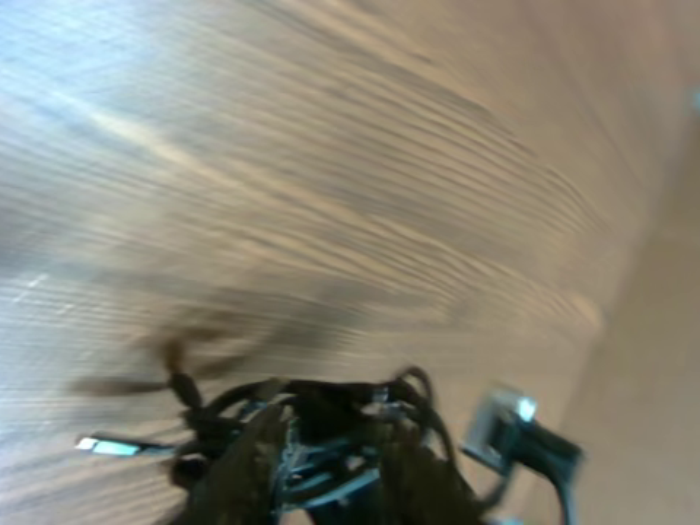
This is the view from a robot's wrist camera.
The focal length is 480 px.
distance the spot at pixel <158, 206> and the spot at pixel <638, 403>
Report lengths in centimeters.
Best guess: 86.0 cm.
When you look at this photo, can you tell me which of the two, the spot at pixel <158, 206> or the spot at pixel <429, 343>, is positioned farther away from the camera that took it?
The spot at pixel <429, 343> is the more distant one.
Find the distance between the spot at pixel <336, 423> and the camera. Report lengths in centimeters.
25.9 cm from the camera.
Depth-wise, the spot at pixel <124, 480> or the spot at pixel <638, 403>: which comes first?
The spot at pixel <124, 480>.
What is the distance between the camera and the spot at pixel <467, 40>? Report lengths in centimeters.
I'd estimate 35.7 cm.
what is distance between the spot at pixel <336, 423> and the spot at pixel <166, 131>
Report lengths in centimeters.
About 17.5 cm, straight-line.
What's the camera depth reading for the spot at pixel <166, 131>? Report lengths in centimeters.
About 23.0 cm.
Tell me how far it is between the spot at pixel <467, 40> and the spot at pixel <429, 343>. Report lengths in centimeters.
They're about 27.0 cm apart.
